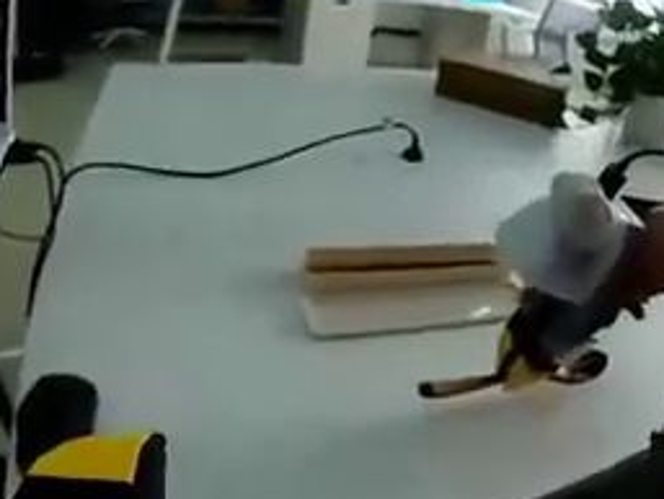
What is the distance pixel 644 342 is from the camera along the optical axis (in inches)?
20.53

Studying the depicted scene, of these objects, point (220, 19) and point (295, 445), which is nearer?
point (295, 445)

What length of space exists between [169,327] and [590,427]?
39.1 centimetres

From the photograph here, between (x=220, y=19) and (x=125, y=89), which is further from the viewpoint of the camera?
(x=220, y=19)

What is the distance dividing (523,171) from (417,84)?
499 millimetres

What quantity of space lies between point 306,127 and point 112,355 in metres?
0.61

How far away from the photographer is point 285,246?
2.094 feet

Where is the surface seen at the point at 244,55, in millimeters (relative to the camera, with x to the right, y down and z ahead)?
(-694, -1419, 3897)

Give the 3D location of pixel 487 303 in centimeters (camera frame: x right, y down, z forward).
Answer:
(16.5, 6.0, 57.2)

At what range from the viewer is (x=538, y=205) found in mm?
318

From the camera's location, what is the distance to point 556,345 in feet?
1.23

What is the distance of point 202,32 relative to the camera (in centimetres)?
436.8

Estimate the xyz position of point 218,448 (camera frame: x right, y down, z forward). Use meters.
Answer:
(-0.091, 0.151, 0.395)

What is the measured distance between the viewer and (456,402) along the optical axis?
453mm

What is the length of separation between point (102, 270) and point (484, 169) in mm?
617

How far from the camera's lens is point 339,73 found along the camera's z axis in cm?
129.1

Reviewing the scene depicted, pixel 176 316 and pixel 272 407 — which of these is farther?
pixel 176 316

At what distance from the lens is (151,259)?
0.58 metres

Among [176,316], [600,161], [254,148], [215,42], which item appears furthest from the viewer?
[215,42]

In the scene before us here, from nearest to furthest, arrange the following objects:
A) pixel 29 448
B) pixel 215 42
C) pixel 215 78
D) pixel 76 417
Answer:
pixel 29 448 < pixel 76 417 < pixel 215 78 < pixel 215 42

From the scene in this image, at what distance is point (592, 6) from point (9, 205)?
348.9cm

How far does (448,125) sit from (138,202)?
636 mm

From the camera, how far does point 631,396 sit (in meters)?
0.45
